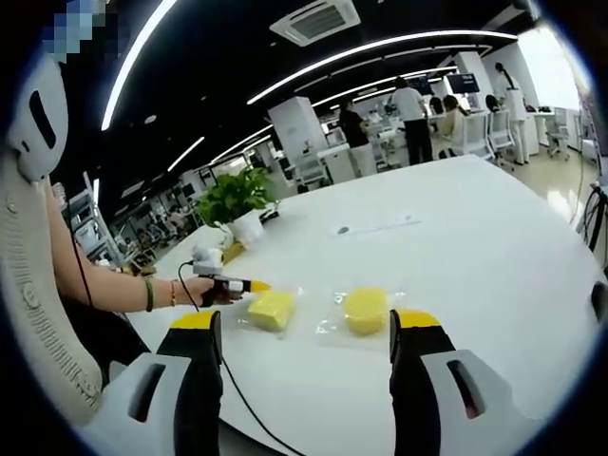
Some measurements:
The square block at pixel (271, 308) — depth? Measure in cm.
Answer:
37.2 cm.
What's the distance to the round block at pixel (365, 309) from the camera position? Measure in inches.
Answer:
I'd say 11.3 in.
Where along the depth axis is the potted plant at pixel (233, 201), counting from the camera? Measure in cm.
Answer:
That's 73.6 cm.
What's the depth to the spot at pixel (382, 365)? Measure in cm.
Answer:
21.9 cm from the camera.
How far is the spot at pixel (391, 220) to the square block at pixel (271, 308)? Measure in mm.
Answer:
Looks like 418 mm.
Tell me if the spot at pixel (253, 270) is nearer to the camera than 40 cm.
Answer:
No.
